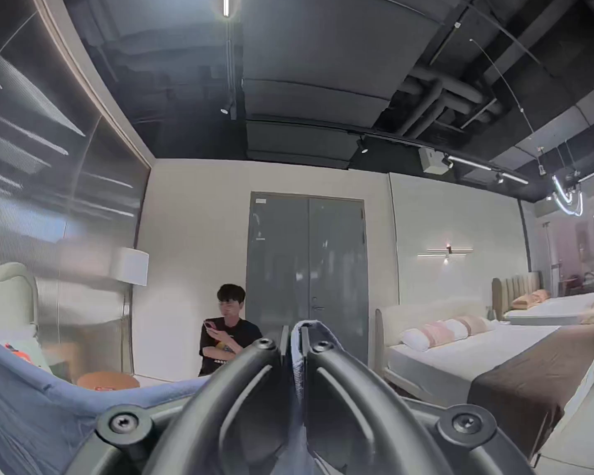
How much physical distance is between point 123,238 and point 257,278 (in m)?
1.592

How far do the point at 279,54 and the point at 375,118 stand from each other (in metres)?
1.149

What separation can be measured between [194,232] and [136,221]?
781 mm

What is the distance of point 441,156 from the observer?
3.189 meters

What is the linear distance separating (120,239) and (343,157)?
111.08 inches

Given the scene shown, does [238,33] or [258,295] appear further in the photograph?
[258,295]

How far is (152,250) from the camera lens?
2.465m

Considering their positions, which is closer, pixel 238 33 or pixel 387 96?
pixel 238 33

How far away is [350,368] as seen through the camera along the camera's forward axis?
0.072 meters

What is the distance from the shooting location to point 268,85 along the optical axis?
1705 mm

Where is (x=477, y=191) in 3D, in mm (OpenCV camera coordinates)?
(3278, -803, 3407)

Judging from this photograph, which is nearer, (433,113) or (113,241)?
(113,241)

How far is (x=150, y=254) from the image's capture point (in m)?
2.446

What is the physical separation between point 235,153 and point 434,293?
330.9cm

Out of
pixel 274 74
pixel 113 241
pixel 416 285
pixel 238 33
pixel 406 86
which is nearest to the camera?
pixel 238 33

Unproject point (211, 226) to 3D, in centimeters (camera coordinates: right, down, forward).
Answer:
(-99.9, -12.1, 264.7)

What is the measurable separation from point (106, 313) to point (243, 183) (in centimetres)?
214.3

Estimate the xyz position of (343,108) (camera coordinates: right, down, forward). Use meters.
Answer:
(0.435, -1.207, 1.978)

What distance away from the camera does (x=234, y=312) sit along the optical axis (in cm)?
158.4

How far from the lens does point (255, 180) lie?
9.376 feet

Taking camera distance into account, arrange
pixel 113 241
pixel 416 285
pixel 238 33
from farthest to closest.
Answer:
pixel 416 285, pixel 113 241, pixel 238 33

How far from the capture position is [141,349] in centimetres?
214.6

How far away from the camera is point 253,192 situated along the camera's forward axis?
282.4 centimetres
